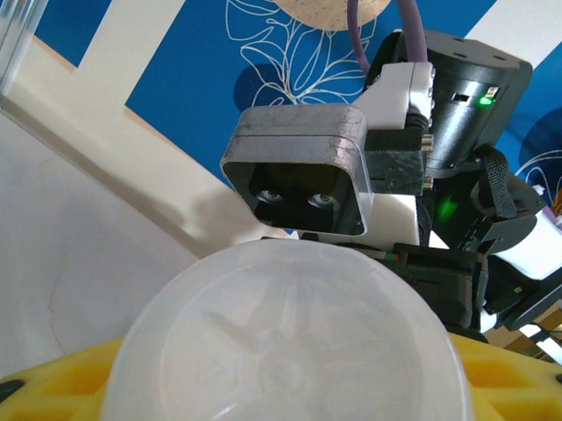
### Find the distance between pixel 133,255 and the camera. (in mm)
589 millimetres

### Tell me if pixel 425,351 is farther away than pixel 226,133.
No

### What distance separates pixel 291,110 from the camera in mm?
108 millimetres

